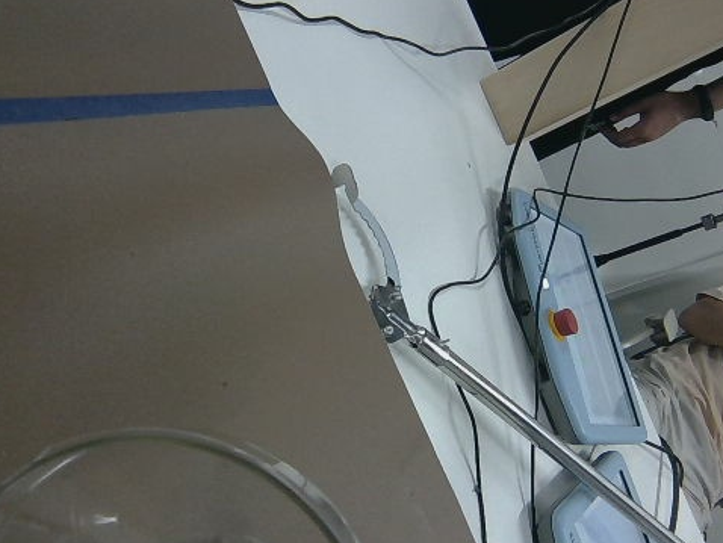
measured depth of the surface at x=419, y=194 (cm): 68.4
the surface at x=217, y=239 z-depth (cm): 29.8
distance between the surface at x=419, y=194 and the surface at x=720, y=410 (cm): 132.3
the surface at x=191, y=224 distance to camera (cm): 29.0
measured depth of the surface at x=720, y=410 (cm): 166.3
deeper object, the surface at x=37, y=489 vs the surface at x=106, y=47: surface at x=106, y=47
